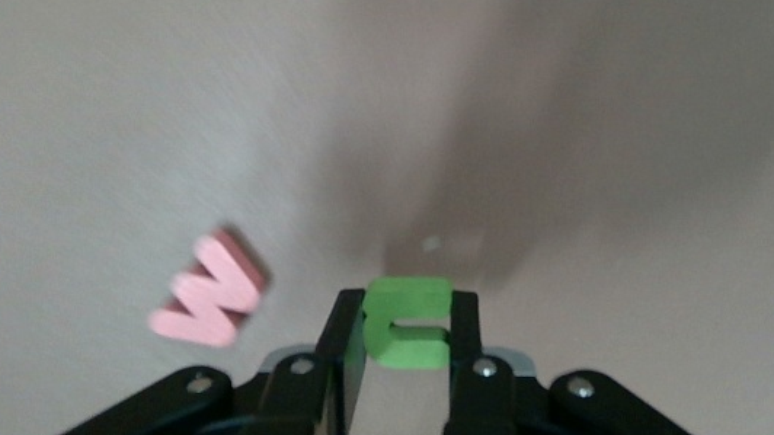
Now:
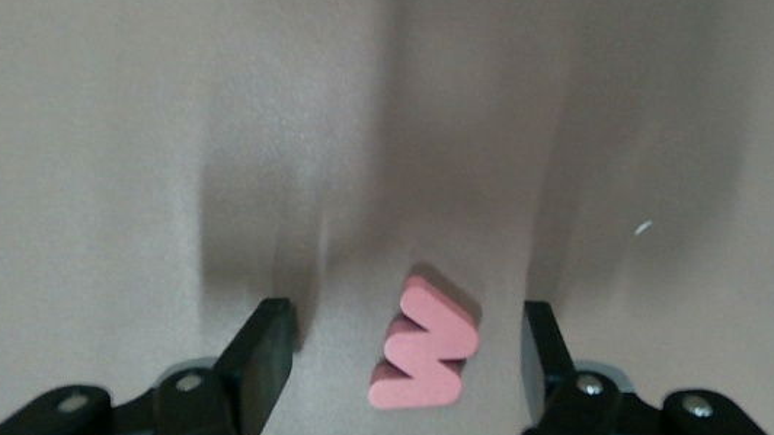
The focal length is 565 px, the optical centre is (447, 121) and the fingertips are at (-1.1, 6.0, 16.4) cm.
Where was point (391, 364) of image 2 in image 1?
[177, 299]
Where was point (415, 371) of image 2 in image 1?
[196, 311]
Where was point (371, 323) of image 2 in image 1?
[172, 261]
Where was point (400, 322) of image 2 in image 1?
[193, 265]
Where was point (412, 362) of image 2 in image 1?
[195, 303]
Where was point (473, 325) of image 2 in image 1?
[258, 286]
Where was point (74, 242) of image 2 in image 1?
out of view
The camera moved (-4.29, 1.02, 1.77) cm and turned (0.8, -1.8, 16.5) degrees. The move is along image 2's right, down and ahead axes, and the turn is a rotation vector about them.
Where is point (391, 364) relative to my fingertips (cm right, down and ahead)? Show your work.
In image 1: (177, 299)
Lens distortion: small
Without the rotation = (177, 299) rotated by (-0.8, 1.8, -16.5) degrees = (259, 372)
Shift in x = 259 - 391 = -132 px
Pixels from centre = 259 - 447 = -188 px
Depth = (focal length * move right - pixels from centre * move ahead) / shift = (565 * (-4.29) - (-188) * 1.77) / (-132) = (-2423.85 - (-332.76)) / (-132) = -2091.09 / (-132) = 15.8 cm
Right of the camera = (x - centre x) * depth / focal length = (391 - 447) * 15.8 / 565 = -1.6 cm
Down from the camera = (y - centre y) * depth / focal length = (364 - 121) * 15.8 / 565 = 6.8 cm
From the fingertips = (right, down, depth) - fingertips = (-1.6, 6.8, 15.8) - (-1.1, 6.0, 16.4) = (-0.5, 0.8, -0.6) cm
If I closed now, would that point be between the fingertips? yes
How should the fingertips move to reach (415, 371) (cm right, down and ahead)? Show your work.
In image 1: (196, 311)
Lens distortion: small
Without the rotation = (196, 311) rotated by (-0.8, 1.8, -16.5) degrees = (280, 378)
Shift in x = 280 - 415 = -135 px
Pixels from centre = 280 - 447 = -167 px
Depth = (focal length * move right - pixels from centre * move ahead) / shift = (565 * (-4.29) - (-167) * 1.77) / (-135) = (-2423.85 - (-295.59)) / (-135) = -2128.26 / (-135) = 15.8 cm
Right of the camera = (x - centre x) * depth / focal length = (415 - 447) * 15.8 / 565 = -0.9 cm
Down from the camera = (y - centre y) * depth / focal length = (371 - 121) * 15.8 / 565 = 7.0 cm
From the fingertips = (right, down, depth) - fingertips = (-0.9, 7.0, 15.8) - (-1.1, 6.0, 16.4) = (0.2, 1.0, -0.6) cm
If I closed now, would that point be between the fingertips? yes
